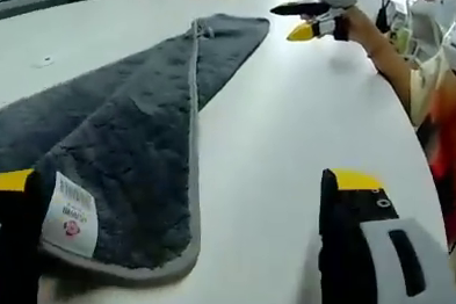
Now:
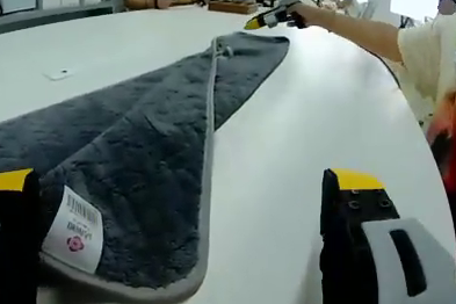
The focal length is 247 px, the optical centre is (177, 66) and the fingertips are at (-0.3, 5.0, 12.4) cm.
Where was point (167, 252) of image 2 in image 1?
[160, 232]
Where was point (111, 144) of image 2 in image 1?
[98, 127]
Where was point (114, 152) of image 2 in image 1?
[101, 135]
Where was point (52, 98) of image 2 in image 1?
[38, 85]
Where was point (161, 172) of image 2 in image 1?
[148, 153]
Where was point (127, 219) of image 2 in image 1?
[118, 201]
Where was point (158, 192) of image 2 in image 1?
[146, 172]
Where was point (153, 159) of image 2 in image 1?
[140, 140]
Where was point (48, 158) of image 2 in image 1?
[37, 145]
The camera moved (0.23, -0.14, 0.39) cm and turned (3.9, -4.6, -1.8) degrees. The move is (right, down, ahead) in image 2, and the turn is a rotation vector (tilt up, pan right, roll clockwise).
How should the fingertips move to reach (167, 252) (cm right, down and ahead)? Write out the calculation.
In image 1: (160, 232)
Lens distortion: too large to triangulate
Depth: about 11.9 cm
Right of the camera: about -0.6 cm
Down from the camera: about 11.4 cm
From the fingertips = (right, down, depth) - fingertips = (-0.6, 11.4, 11.9) - (-0.3, 5.0, 12.4) = (-0.3, 6.4, -0.5) cm
Between the fingers? no
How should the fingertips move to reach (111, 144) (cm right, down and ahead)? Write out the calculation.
In image 1: (98, 127)
Lens distortion: small
Without the rotation = (98, 127) rotated by (-3.9, 4.6, 1.8) degrees = (116, 141)
Shift in x = 116 - 111 = 5 px, too small to triangulate
Depth: about 20.7 cm
Right of the camera: about -5.9 cm
Down from the camera: about 7.0 cm
From the fingertips = (right, down, depth) - fingertips = (-5.9, 7.0, 20.7) - (-0.3, 5.0, 12.4) = (-5.6, 2.0, 8.3) cm
Between the fingers? no
